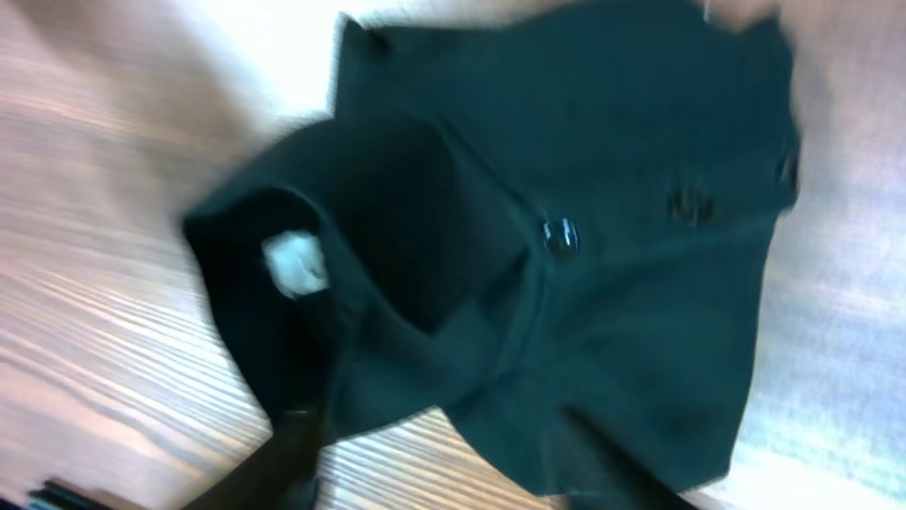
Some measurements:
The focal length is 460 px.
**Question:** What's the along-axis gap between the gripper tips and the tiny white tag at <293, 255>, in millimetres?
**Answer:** 167 mm

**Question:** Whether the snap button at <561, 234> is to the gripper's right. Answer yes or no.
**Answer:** yes

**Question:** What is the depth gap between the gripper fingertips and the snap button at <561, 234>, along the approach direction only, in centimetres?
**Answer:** 11.9 cm

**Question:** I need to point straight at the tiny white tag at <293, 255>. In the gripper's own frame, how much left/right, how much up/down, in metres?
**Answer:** left by 0.090 m; down by 0.040 m

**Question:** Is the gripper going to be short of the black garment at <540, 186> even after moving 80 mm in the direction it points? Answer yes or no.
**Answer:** yes

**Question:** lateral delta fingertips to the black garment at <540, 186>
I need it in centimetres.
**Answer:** right by 4.0 cm

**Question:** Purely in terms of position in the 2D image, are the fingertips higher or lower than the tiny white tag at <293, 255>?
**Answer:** lower

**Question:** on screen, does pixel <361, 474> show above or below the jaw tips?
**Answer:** below

